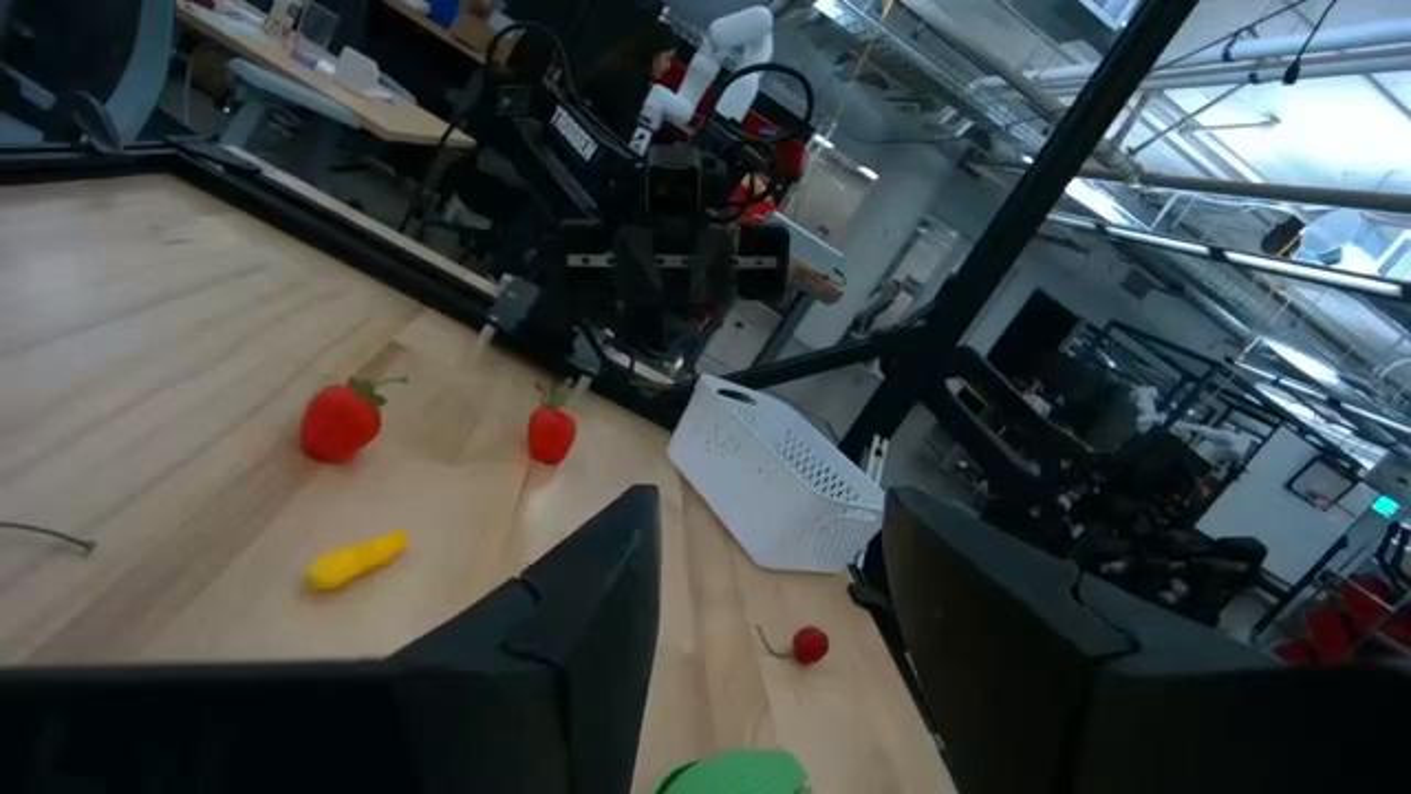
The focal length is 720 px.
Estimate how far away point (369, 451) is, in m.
0.440
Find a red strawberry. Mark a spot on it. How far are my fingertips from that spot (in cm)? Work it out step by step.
Where the fingertips would meet: at (776, 529), depth: about 11.0 cm
Red strawberry: at (340, 428), depth: about 40.8 cm
Forward = object depth - fingertip depth = 40.8 - 11.0 = 29.8 cm
Right of the fingertips: about -22.3 cm
Down from the fingertips: about -0.5 cm
Straight-line distance = sqrt(forward^2 + right^2 + down^2) = sqrt(29.8^2 + (-22.3)^2 + (-0.5)^2) = 37.2 cm
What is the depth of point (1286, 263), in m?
4.418
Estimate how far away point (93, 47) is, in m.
1.305
